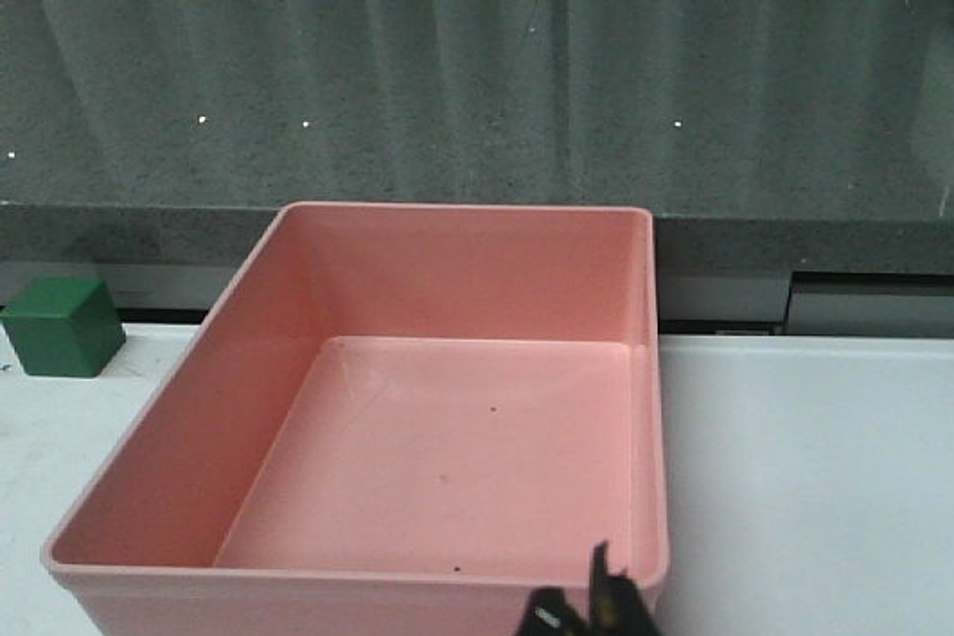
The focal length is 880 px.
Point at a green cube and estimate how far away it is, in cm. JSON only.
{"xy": [61, 322], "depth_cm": 57.6}
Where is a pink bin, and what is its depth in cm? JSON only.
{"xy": [397, 439], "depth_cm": 54.2}
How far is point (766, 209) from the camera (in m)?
0.593
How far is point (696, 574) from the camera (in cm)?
46.3
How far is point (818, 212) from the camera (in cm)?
58.8
